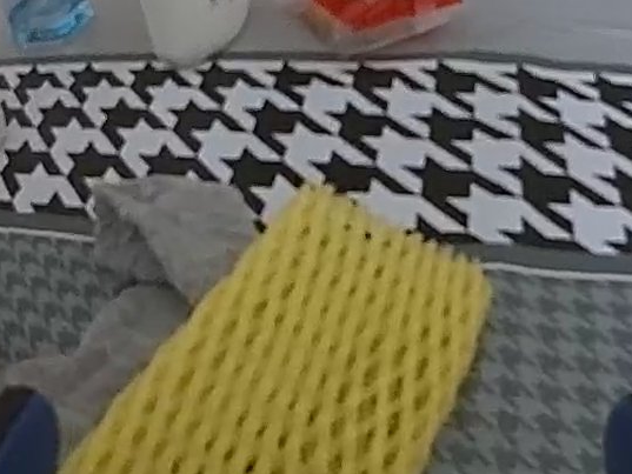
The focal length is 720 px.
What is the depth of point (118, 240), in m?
0.23
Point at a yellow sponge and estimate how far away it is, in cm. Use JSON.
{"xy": [259, 461], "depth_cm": 15.6}
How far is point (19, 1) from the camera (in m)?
0.38
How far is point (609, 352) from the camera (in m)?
0.19
